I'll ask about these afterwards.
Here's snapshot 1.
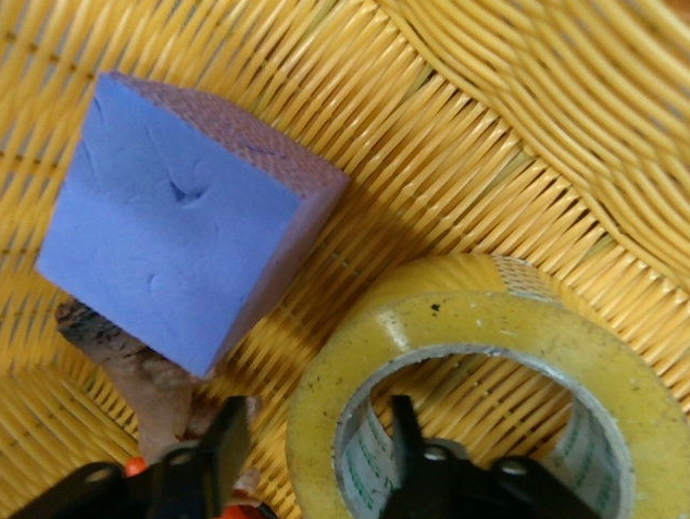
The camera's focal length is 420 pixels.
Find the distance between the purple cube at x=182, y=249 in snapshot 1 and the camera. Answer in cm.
10.8
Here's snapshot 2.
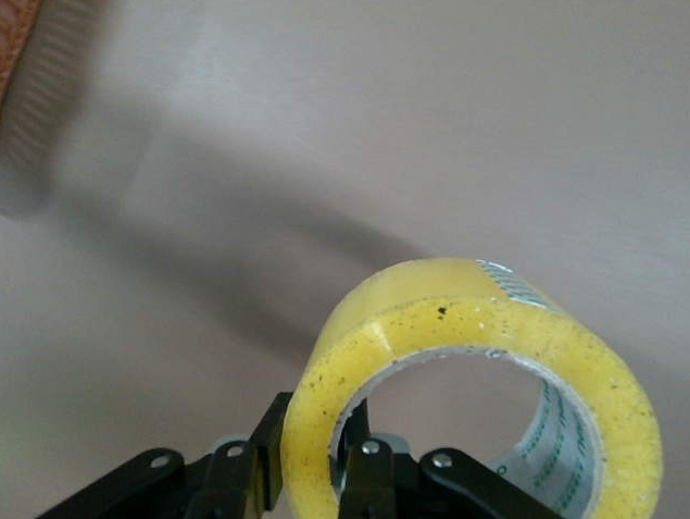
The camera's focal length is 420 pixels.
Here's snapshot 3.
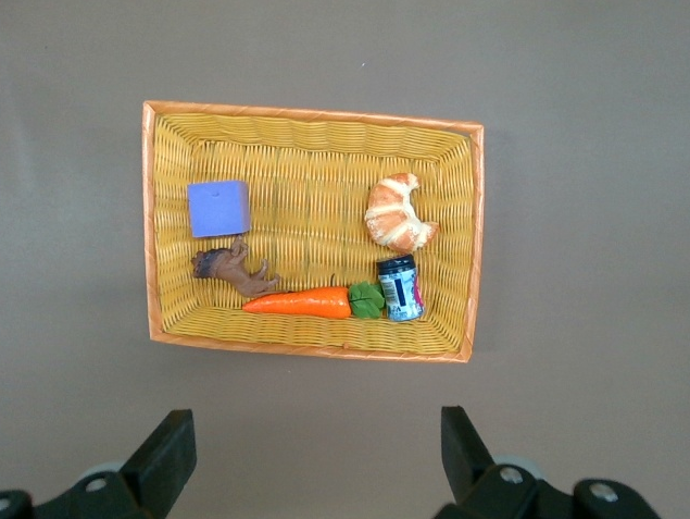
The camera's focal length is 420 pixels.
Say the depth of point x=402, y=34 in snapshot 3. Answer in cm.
53.0
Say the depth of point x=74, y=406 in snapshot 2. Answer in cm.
38.2
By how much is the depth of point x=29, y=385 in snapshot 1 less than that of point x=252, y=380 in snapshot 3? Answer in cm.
37.9
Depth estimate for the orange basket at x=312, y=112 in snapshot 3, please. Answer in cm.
47.3
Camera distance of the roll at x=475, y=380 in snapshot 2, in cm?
30.3
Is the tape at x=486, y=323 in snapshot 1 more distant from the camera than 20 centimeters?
No.
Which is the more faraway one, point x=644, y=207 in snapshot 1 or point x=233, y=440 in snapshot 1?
point x=233, y=440 in snapshot 1
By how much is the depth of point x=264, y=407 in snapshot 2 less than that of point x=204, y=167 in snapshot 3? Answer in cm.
19.8
